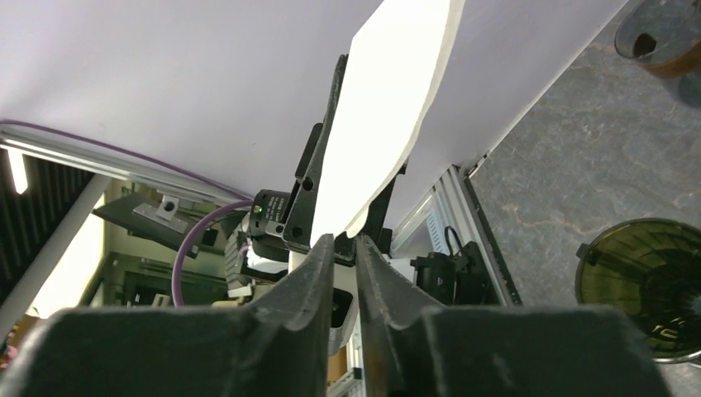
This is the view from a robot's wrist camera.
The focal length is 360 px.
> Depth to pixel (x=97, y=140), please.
73.5 cm
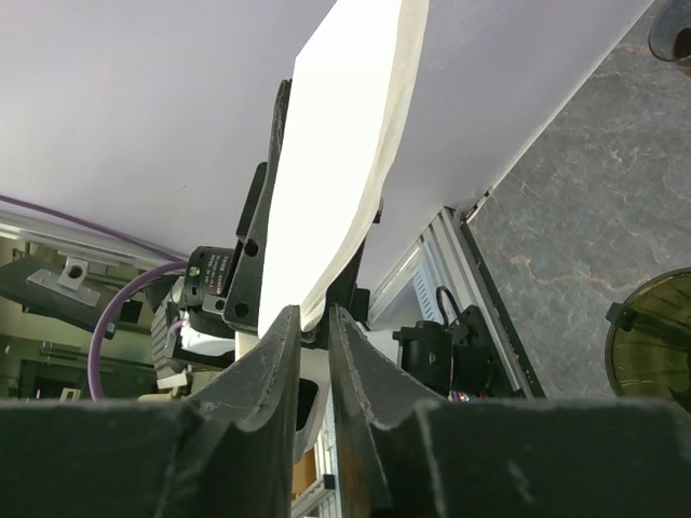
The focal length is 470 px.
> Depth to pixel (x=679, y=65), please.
39.3 cm
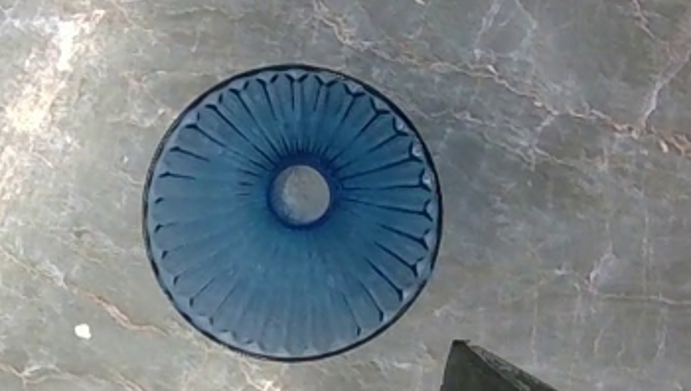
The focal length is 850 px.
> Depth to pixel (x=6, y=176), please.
35.0 cm
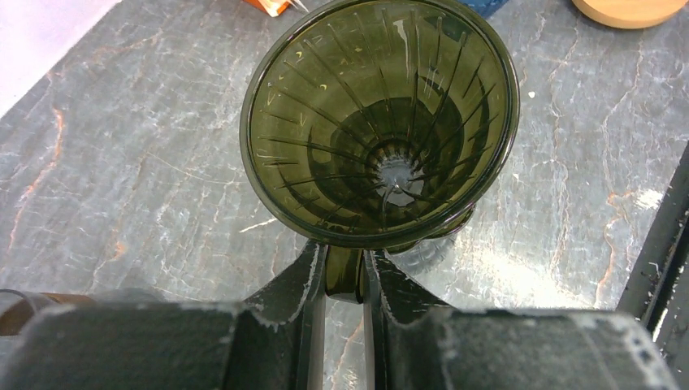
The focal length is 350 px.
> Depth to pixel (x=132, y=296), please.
35.2 cm
